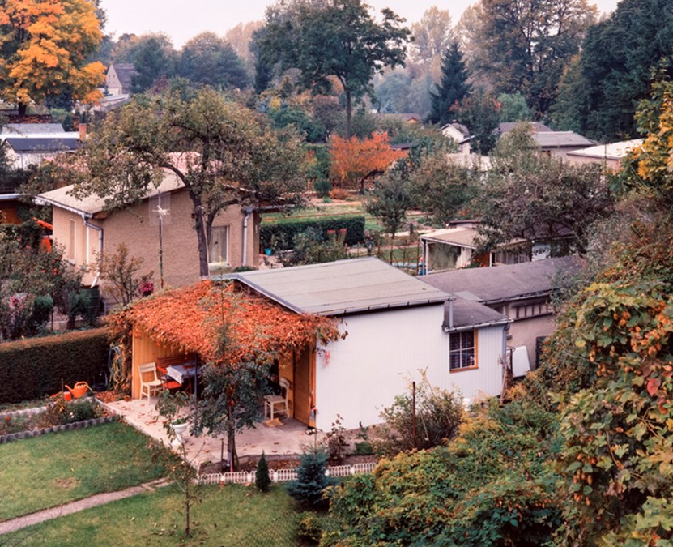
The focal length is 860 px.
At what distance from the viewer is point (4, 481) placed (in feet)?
46.8

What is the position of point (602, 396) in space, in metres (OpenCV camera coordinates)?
(1.97, 0.91, 6.36)

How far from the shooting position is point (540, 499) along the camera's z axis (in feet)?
30.1

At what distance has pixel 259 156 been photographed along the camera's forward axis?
25230 mm

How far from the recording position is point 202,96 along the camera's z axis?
24930 mm

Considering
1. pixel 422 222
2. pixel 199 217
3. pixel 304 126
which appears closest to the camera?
pixel 199 217

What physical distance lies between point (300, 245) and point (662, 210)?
18142mm

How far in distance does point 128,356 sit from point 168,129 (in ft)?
26.3

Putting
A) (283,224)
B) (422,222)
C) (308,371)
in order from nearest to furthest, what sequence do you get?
(308,371) < (283,224) < (422,222)

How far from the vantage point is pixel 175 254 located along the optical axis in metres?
26.4

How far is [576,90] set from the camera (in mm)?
61868

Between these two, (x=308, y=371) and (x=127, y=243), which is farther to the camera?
(x=127, y=243)

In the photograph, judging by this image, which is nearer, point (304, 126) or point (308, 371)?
point (308, 371)

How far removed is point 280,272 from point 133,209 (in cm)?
811

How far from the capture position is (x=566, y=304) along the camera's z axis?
16.5 m

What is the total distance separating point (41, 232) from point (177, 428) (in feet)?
61.0

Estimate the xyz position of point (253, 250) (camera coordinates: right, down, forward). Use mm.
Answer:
(-2725, -743, 28281)

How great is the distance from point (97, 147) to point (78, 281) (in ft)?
12.3

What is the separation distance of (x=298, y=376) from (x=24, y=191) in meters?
19.5

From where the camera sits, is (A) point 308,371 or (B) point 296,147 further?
(B) point 296,147

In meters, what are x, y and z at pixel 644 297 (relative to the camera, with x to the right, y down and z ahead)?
(2.43, 0.19, 6.78)

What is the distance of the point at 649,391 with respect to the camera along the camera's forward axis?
6.31m

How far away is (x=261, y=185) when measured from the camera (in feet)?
83.7
